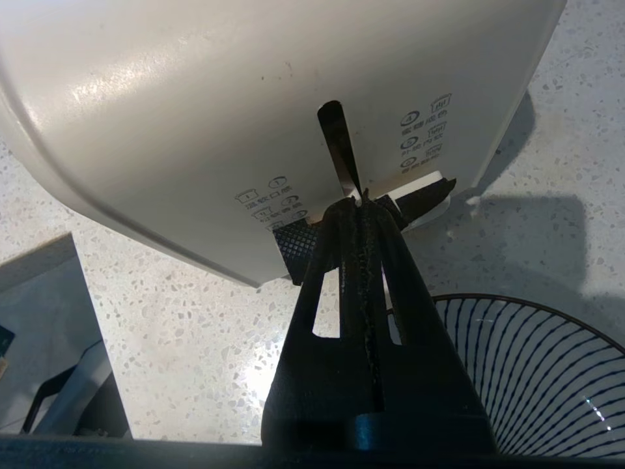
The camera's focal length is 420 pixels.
Camera distance of the black lever at (x=338, y=139) in mm? Answer in JSON.
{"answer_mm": 98}

Given 110 mm, is pixel (x=257, y=104) nearer the camera than that? Answer in JSON.
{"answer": true}

How much more distant from the viewpoint is pixel (x=232, y=202) than pixel (x=228, y=56) in mm? Answer in JSON.
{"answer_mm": 30}

Please compare pixel (x=423, y=225) and pixel (x=118, y=160) and say which is nearer to the camera. Answer in JSON.
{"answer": "pixel (x=118, y=160)"}

